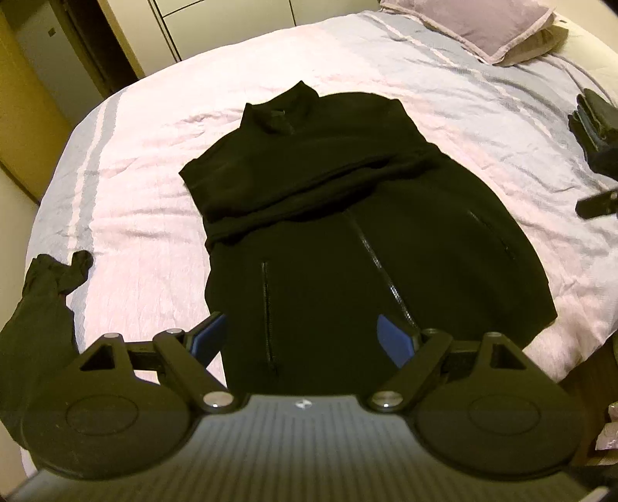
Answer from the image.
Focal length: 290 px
> Which lies at the greater depth: the point at [550, 239] or the point at [409, 35]? Tell me briefly.
The point at [409, 35] lies farther out.
> At what distance from the camera does the black jacket seen at [348, 247] appear, in inches? Tell me briefly.
It's roughly 16.5 inches from the lens.
> What depth would a depth sensor at the camera report for the point at [485, 158], in inches? Tell me briefly.
Roughly 17.9 inches.
> I'd like the distance from the camera to the point at [443, 184]. (Unit: inches) Tell me briefly.
Roughly 17.2 inches from the viewpoint.
> How far is the point at [327, 133] located from the black jacket seen at [348, 247], in inches? Tell me briefly.
About 10.7 inches, straight-line.
> Between the point at [300, 137] and the point at [241, 318], which is at greater depth? Tell me briefly.
It would be the point at [300, 137].
> What's the depth of the point at [327, 133] in this frame, in inches? Tell me briefly.
Close to 21.6 inches.
> The point at [443, 184] to the point at [485, 158], how far, in inches? Tell me briefly.
Approximately 5.3 inches.
